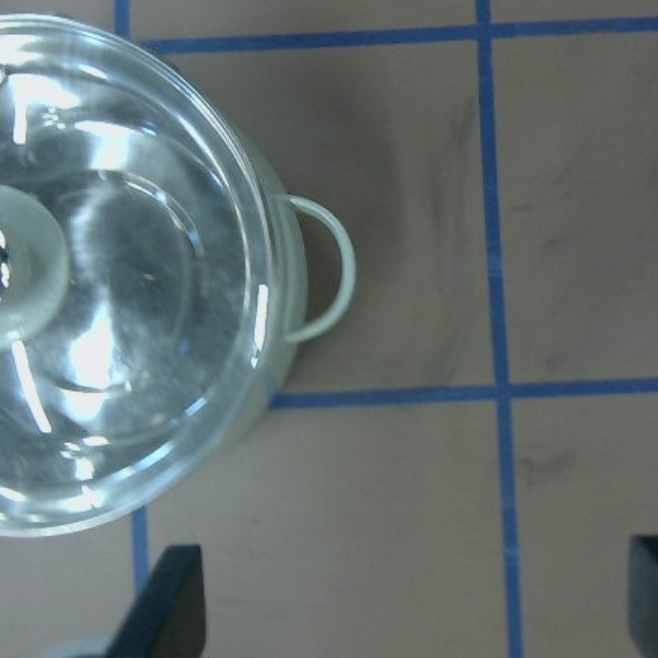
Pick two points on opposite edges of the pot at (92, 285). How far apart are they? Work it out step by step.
Actual span ≈ 22.7 cm
Edges: (114, 36), (114, 517)
Span in pixels = 517 − 36 = 481 px
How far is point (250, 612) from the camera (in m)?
0.46
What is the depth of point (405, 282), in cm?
46.1
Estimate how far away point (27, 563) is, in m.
0.46
